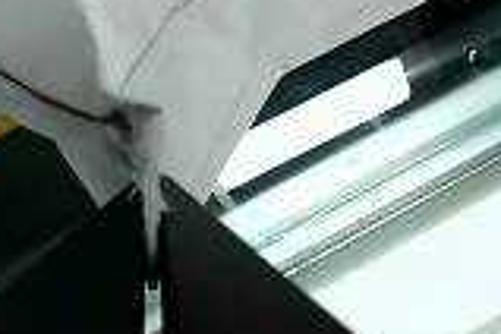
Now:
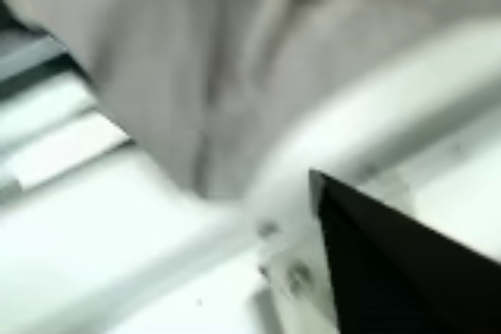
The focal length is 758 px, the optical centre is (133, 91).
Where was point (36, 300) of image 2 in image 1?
out of view
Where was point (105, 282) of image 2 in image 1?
out of view
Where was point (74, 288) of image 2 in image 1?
out of view
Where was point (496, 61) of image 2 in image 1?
out of view
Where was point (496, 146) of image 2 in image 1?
out of view
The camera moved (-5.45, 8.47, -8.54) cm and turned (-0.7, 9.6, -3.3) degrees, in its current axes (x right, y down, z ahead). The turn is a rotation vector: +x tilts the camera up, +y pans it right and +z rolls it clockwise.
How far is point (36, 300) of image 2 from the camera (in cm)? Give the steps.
In image 1: out of view, so can't triangulate
Depth by eye: about 37.0 cm
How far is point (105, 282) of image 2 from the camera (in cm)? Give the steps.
In image 1: out of view, so can't triangulate
Depth by eye: about 38.1 cm
